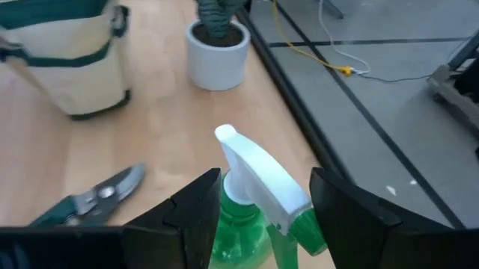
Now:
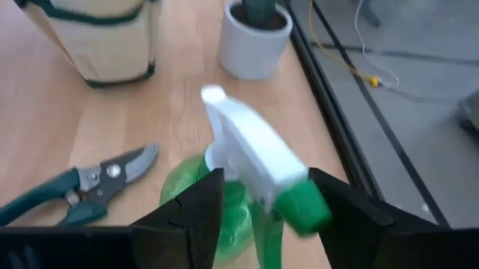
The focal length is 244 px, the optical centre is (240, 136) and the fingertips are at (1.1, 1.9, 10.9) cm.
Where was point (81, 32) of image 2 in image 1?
[59, 75]
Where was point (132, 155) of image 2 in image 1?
[121, 176]
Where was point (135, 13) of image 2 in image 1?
[105, 49]
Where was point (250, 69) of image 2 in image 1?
[219, 81]
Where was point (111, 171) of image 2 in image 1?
[105, 192]
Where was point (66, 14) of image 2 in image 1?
[42, 60]
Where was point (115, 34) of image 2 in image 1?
[89, 72]
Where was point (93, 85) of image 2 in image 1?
[76, 118]
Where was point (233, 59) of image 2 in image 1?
[202, 75]
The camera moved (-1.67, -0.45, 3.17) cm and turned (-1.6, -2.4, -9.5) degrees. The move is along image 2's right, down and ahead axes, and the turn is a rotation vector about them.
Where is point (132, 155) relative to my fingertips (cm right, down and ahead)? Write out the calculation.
Same point in image 1: (121, 176)
Lens distortion: small
Without the rotation = (121, 176) rotated by (1.6, 2.4, 9.5) degrees = (129, 149)
Shift in y = 149 - 155 = -6 px, too small to triangulate
Depth by eye ~ 23.7 cm
Right of the camera = (x - centre x) * depth / focal length = (132 - 240) * 23.7 / 244 = -10.5 cm
Down from the camera = (y - centre y) * depth / focal length = (155 - 136) * 23.7 / 244 = 1.8 cm
From the fingertips = (right, down, depth) - fingertips = (-10.5, 1.8, 23.7) - (1.1, 1.9, 10.9) = (-11.6, -0.1, 12.8) cm
Between the fingers? no
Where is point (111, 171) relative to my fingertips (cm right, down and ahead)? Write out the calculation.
Same point in image 1: (105, 192)
Lens distortion: small
Without the rotation = (105, 192) rotated by (1.6, 2.4, 9.5) degrees = (112, 162)
Shift in y = 162 - 171 = -9 px, too small to triangulate
Depth by eye ~ 22.2 cm
Right of the camera ~ -11.9 cm
Down from the camera ~ 3.2 cm
From the fingertips = (right, down, depth) - fingertips = (-11.9, 3.2, 22.2) - (1.1, 1.9, 10.9) = (-13.0, 1.3, 11.3) cm
Between the fingers? no
